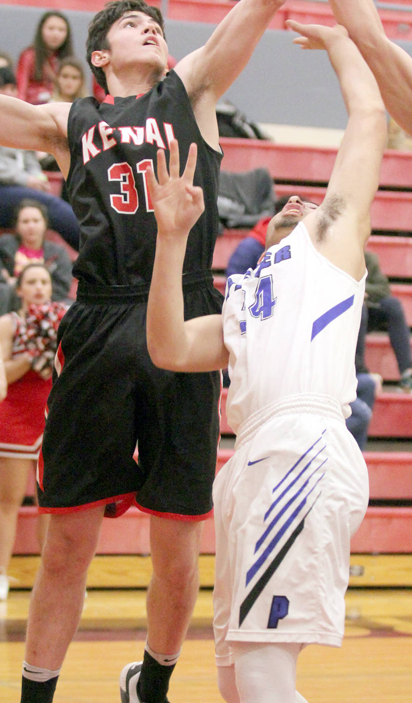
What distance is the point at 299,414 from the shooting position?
5818mm

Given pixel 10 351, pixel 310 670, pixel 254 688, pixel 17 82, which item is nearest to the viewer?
pixel 254 688

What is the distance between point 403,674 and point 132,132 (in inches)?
228

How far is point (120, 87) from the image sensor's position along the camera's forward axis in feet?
25.2

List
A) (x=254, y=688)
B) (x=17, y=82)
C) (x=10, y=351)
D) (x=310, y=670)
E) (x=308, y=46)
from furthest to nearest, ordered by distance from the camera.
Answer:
(x=17, y=82), (x=10, y=351), (x=310, y=670), (x=308, y=46), (x=254, y=688)

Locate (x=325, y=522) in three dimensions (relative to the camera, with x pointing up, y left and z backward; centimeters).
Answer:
(-39, -28, -572)

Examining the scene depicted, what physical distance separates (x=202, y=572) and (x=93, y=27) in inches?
361

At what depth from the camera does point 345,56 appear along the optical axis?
6.74 metres

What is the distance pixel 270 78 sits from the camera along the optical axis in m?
23.0

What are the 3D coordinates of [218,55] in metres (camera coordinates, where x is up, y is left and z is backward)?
(0.87, -0.04, -7.32)

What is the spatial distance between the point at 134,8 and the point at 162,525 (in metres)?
1.61

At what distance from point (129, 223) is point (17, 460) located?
8.53 metres

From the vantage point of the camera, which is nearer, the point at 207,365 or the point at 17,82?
the point at 207,365

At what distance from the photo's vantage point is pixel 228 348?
241 inches

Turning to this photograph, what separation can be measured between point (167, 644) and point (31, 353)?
8.05 m

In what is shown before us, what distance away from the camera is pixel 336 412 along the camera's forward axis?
5.96 m

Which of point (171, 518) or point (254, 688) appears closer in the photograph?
point (254, 688)

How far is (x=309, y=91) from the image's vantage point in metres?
23.2

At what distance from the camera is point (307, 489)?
5676 mm

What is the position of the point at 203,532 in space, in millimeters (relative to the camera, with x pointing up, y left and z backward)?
(-1220, 14, -16711)

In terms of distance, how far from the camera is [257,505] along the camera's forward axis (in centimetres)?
571

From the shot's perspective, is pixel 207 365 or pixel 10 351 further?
pixel 10 351

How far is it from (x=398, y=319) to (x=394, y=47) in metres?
11.6
